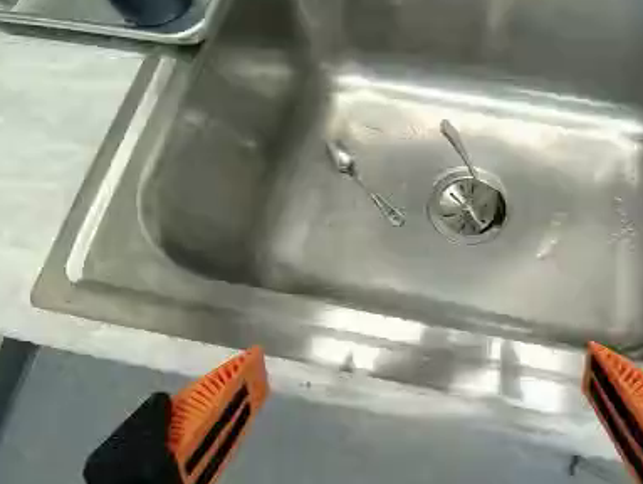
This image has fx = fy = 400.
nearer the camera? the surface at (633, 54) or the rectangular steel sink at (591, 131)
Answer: Going with the surface at (633, 54).
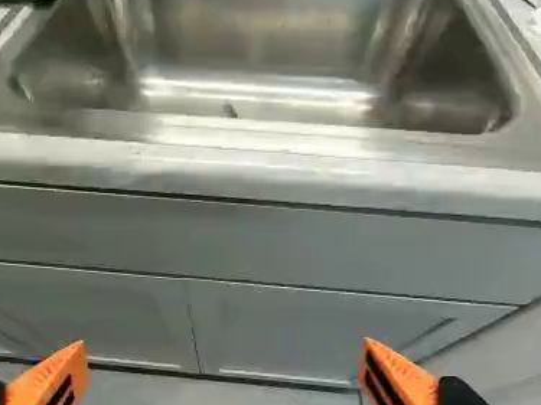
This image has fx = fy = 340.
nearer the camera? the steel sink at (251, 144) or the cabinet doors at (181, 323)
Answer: Going with the steel sink.
